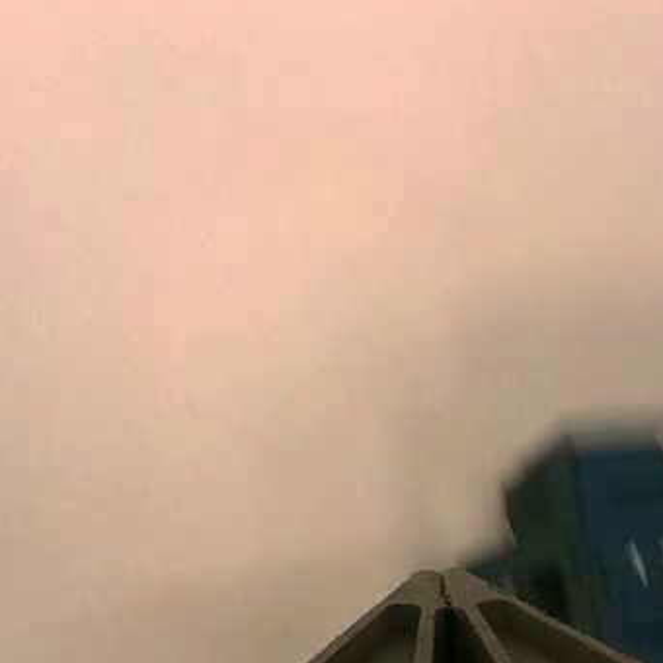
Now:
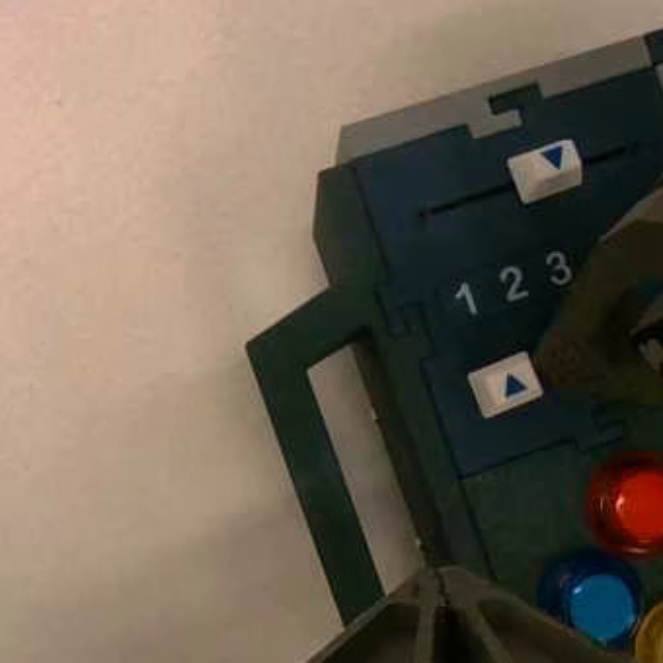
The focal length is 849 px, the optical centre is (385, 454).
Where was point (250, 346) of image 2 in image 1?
[471, 565]
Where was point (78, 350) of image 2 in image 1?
[295, 532]
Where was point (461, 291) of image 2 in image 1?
[635, 563]
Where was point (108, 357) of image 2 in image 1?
[316, 544]
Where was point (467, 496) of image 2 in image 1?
out of view
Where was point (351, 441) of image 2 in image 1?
hidden
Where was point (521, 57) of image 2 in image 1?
out of view
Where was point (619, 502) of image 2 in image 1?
out of view
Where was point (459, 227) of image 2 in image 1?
[642, 515]
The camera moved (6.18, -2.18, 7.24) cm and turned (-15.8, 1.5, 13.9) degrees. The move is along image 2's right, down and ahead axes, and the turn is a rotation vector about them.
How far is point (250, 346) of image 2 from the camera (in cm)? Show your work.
Match in image 1: (471, 565)
Lens distortion: small
Without the rotation = (471, 565) rotated by (15.8, -1.5, -13.9) degrees = (445, 310)
Shift in x = 445 - 250 = 195 px
Pixels from centre = 445 - 385 = 60 px
Depth = (focal length * move right - pixels from centre * move ahead) / shift = (849 * 6.18 - 60 * 7.24) / 195 = (5246.82 - 434.4) / 195 = 4812.42 / 195 = 24.7 cm
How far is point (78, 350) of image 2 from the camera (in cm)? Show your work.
Match in image 1: (295, 532)
Lens distortion: small
Without the rotation = (295, 532) rotated by (15.8, -1.5, -13.9) degrees = (265, 321)
Shift in x = 265 - 78 = 187 px
Pixels from centre = 265 - 385 = -120 px
Depth = (focal length * move right - pixels from centre * move ahead) / shift = (849 * 6.18 - (-120) * 7.24) / 187 = (5246.82 - (-868.8)) / 187 = 6115.62 / 187 = 32.7 cm
